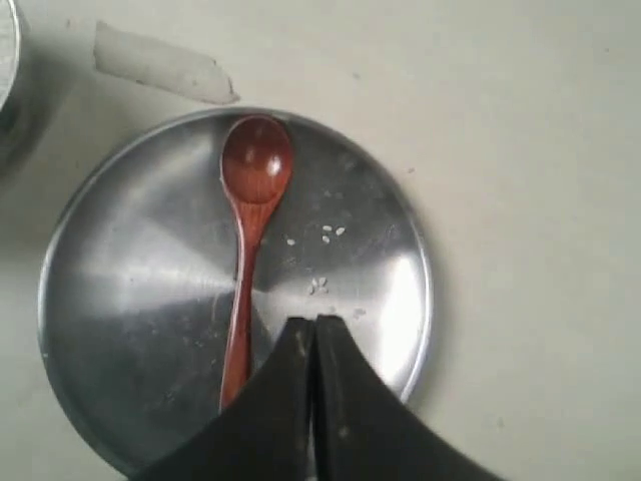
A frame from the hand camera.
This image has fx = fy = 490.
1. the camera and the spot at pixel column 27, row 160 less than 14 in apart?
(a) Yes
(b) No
a
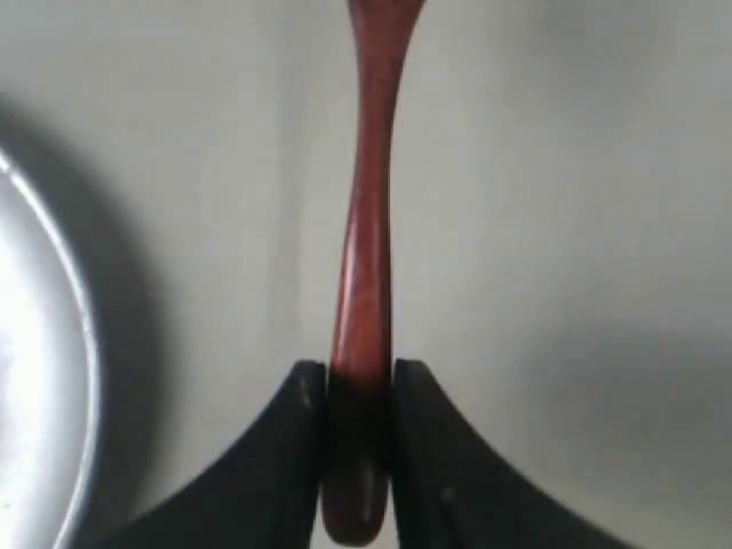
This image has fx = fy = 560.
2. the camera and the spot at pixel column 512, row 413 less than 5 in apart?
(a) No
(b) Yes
a
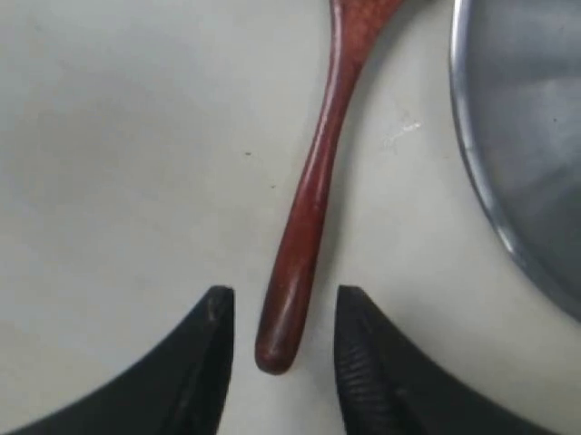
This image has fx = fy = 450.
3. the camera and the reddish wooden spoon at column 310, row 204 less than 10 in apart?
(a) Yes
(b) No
a
